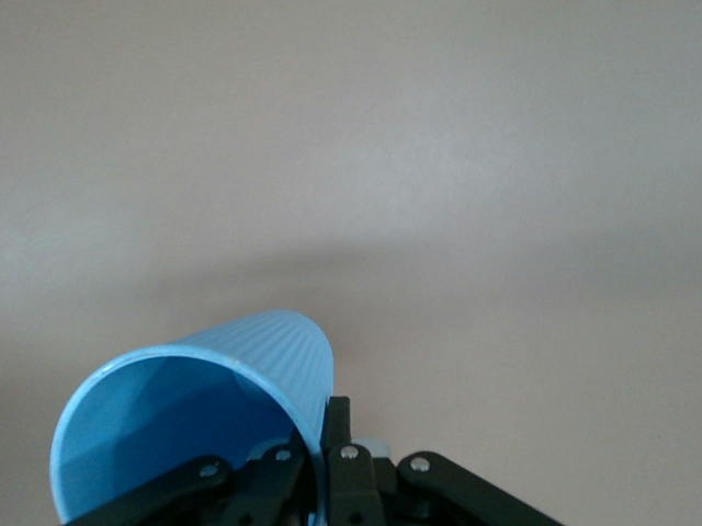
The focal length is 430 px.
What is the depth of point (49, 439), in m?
0.50
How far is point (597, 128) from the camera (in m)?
0.45
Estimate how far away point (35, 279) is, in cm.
47.4
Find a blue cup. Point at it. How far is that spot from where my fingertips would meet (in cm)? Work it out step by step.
Where the fingertips would meet: at (325, 419), depth ≈ 16.4 cm
Blue cup: at (225, 391), depth ≈ 20.9 cm
Forward = object depth - fingertip depth = 20.9 - 16.4 = 4.5 cm
Right of the fingertips ≈ -5.3 cm
Down from the fingertips ≈ 0.3 cm
Straight-line distance = √(forward² + right² + down²) = √(4.5² + (-5.3)² + 0.3²) = 7.0 cm
